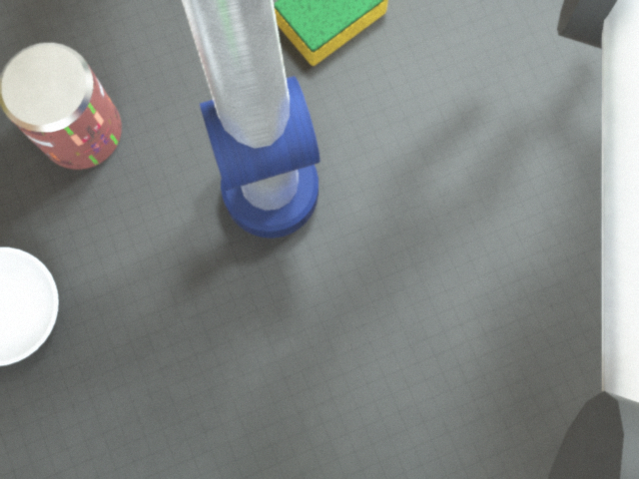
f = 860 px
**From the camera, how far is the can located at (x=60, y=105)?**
664 millimeters.

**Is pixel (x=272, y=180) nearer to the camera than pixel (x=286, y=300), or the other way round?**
Pixel (x=272, y=180).

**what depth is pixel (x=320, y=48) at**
762 millimeters.

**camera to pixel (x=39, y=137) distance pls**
678 millimeters.

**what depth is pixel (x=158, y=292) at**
746 millimeters.

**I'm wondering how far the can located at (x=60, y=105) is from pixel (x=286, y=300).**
246 millimeters.

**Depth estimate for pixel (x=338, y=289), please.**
747 millimeters.

